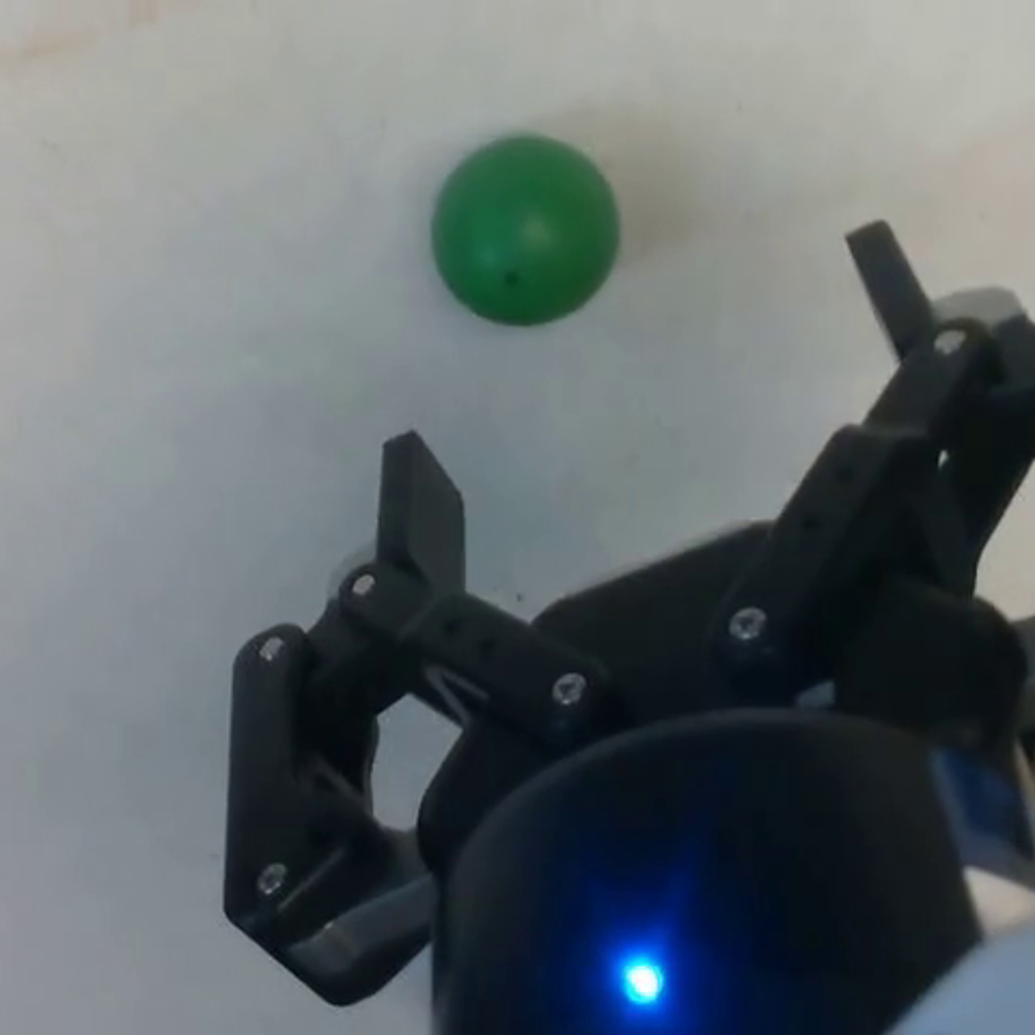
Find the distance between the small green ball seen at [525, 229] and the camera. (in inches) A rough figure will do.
That's 11 in.
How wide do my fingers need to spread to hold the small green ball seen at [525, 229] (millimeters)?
About 42 mm, judging by the image.
